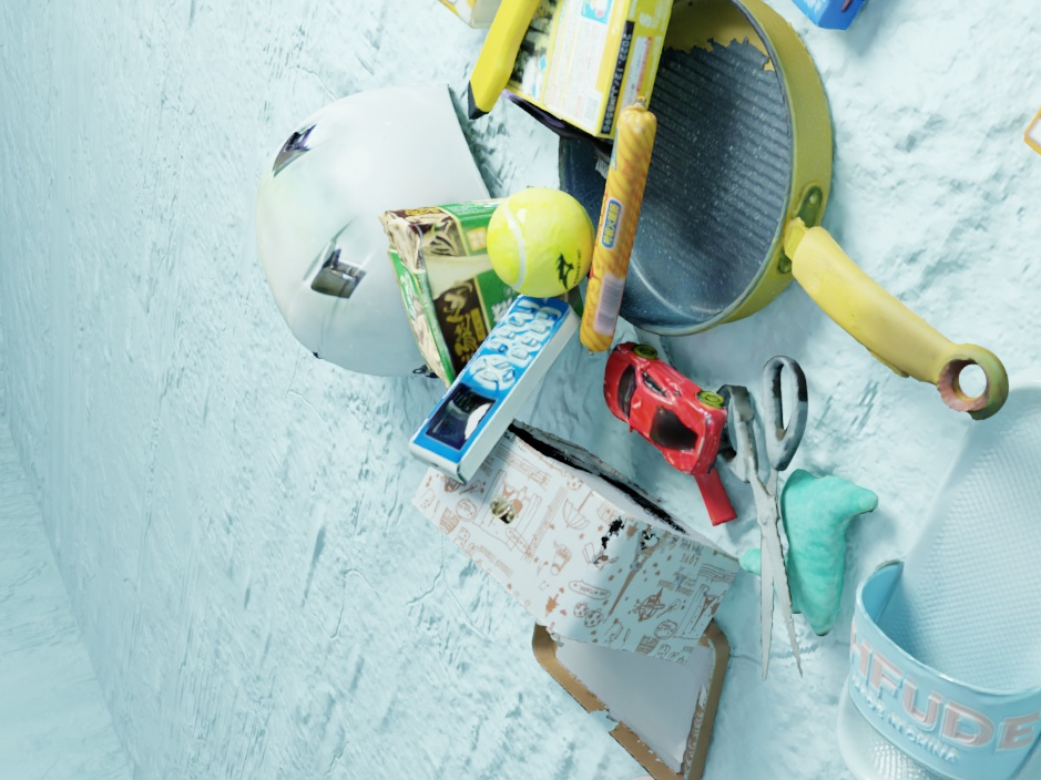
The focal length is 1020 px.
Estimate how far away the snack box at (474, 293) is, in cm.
67.7
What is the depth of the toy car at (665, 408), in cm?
61.7
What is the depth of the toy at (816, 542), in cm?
56.6
